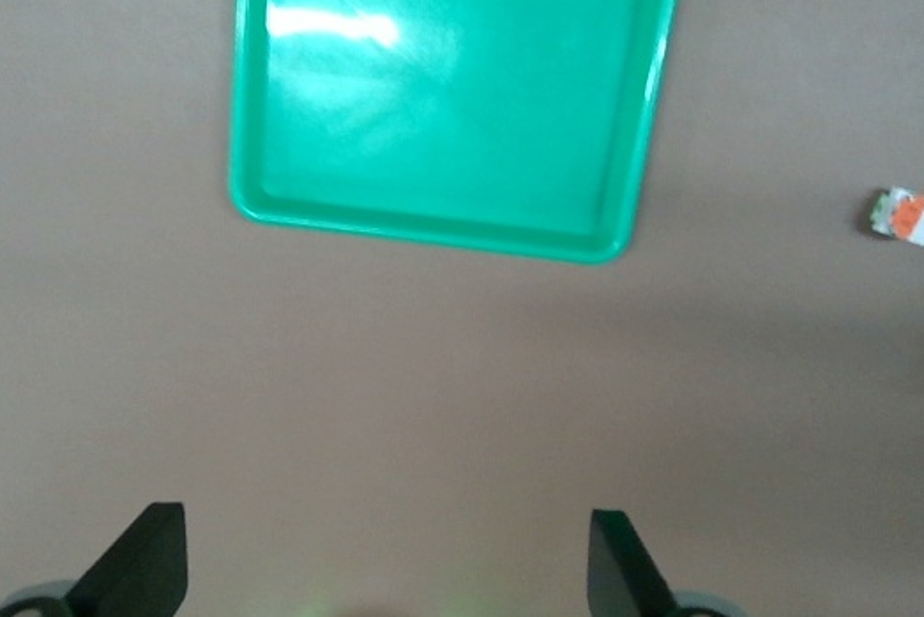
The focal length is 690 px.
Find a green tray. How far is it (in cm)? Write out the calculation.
Pixel: (447, 78)
Endpoints: (235, 57), (653, 103)
Size in the image = √((653 - 235)² + (103 - 57)²) = 421 px
Real size ≈ 33.5 cm
Distance from the camera = focal length × real size / size in the image = 690 × 33.5 / 421 = 54.9 cm
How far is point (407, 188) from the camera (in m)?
0.593
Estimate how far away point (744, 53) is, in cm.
54.9
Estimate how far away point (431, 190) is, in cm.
59.2
